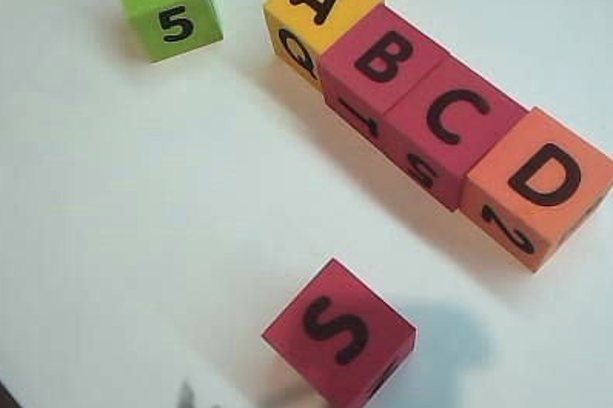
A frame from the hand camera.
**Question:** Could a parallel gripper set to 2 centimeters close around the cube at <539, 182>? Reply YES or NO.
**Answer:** NO

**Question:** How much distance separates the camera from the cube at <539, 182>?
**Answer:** 13.0 inches

